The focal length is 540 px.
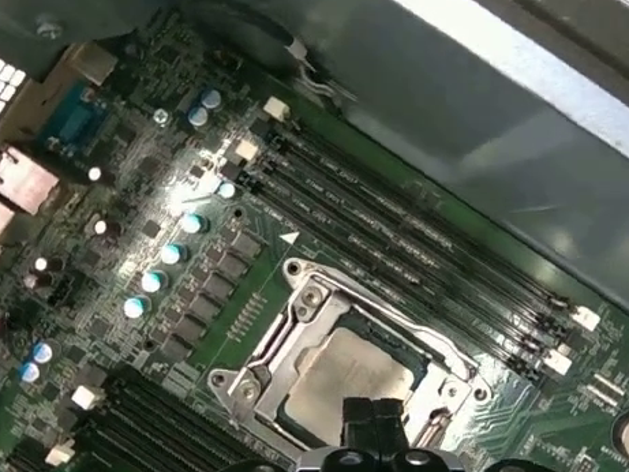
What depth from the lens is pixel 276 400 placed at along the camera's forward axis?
222mm

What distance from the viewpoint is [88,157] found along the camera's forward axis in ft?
0.750

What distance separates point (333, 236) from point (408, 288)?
0.038 m

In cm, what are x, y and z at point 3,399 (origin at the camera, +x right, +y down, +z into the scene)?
(-12.9, 6.8, 23.1)

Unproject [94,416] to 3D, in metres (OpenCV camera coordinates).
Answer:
(-0.088, 0.073, 0.223)

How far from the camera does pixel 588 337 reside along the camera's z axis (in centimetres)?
22.6

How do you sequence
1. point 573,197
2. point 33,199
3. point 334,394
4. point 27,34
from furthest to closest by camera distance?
point 334,394
point 33,199
point 27,34
point 573,197

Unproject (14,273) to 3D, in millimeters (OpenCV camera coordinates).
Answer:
(-123, 15, 225)

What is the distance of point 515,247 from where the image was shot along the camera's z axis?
224 millimetres

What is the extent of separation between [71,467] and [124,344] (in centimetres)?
5.1

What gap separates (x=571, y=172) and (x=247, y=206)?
0.442 feet

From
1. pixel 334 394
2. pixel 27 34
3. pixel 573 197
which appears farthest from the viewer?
pixel 334 394

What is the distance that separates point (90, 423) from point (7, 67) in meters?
0.138

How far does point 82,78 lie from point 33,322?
0.103 m

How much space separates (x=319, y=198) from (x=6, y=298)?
13.4cm

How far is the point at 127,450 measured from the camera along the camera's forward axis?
0.742 ft

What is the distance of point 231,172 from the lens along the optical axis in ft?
0.688

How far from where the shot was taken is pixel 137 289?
0.229 meters

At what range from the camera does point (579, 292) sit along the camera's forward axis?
0.737ft

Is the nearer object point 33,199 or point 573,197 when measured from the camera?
point 573,197

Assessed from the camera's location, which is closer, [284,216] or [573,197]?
[573,197]

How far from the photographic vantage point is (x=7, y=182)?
0.658ft
